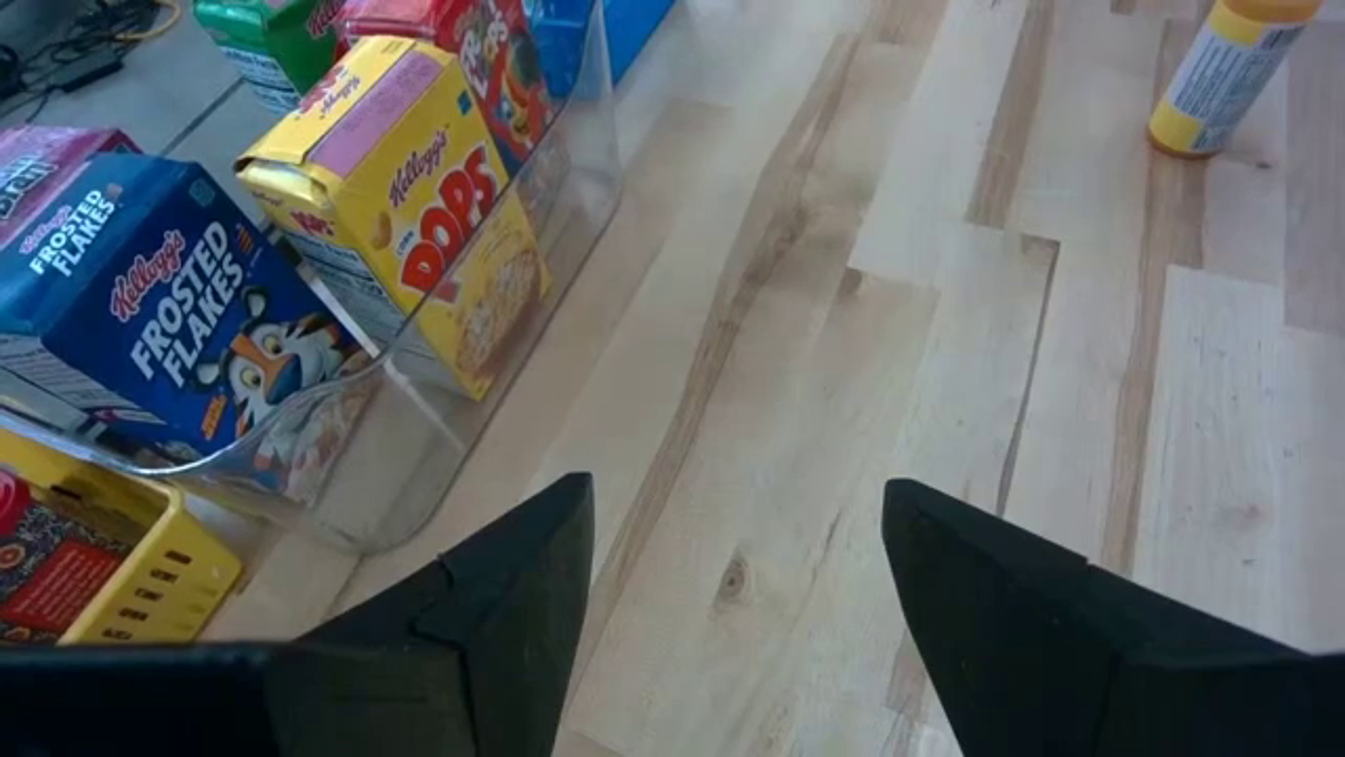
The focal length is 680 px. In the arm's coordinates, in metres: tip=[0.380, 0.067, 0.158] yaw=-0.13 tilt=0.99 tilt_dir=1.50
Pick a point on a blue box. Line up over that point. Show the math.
Blue box: pixel (164, 324)
Going straight down, the gripper lands at: (750, 703)
Offset right in the image ~ -0.176 m
Offset up in the image ~ 0.091 m
Image right, in the arm's axes = (cos(yaw), sin(yaw)) = (cos(-0.13), sin(-0.13)) = (0.992, -0.130)
Image up, in the arm's axes = (-sin(yaw), cos(yaw)) = (0.130, 0.992)
Move = offset right * image right + offset up * image up = -0.176 * (0.992, -0.130) + 0.091 * (0.130, 0.992) = (-0.163, 0.113) m
New position = tip + move = (0.380, 0.067) + (-0.163, 0.113) = (0.217, 0.180) m
Length of the move = sqrt((-0.163)**2 + 0.113**2) = 0.198 m
Lined up to begin with (within 0.02 m)? 0.198 >= 0.02, so no
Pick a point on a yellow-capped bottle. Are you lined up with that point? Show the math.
Yellow-capped bottle: pixel (1245, 45)
Going straight down, the gripper lands at: (750, 703)
Offset right in the image ~ 0.221 m
Offset up in the image ~ 0.235 m
Image right, in the arm's axes = (cos(yaw), sin(yaw)) = (cos(-0.13), sin(-0.13)) = (0.992, -0.130)
Image up, in the arm's axes = (-sin(yaw), cos(yaw)) = (0.130, 0.992)
Move = offset right * image right + offset up * image up = 0.221 * (0.992, -0.130) + 0.235 * (0.130, 0.992) = (0.250, 0.204) m
New position = tip + move = (0.380, 0.067) + (0.250, 0.204) = (0.630, 0.271) m
Length of the move = sqrt(0.250**2 + 0.204**2) = 0.323 m
Lined up (within 0.02 m)? 0.323 >= 0.02, so no
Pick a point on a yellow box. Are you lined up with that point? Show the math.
Yellow box: pixel (375, 179)
Going straight down, the gripper lands at: (750, 703)
Offset right in the image ~ -0.107 m
Offset up in the image ~ 0.126 m
Image right, in the arm's axes = (cos(yaw), sin(yaw)) = (cos(-0.13), sin(-0.13)) = (0.992, -0.130)
Image up, in the arm's axes = (-sin(yaw), cos(yaw)) = (0.130, 0.992)
Move = offset right * image right + offset up * image up = -0.107 * (0.992, -0.130) + 0.126 * (0.130, 0.992) = (-0.090, 0.139) m
New position = tip + move = (0.380, 0.067) + (-0.090, 0.139) = (0.290, 0.206) m
Length of the move = sqrt((-0.090)**2 + 0.139**2) = 0.166 m
Lined up (within 0.02 m)? 0.166 >= 0.02, so no
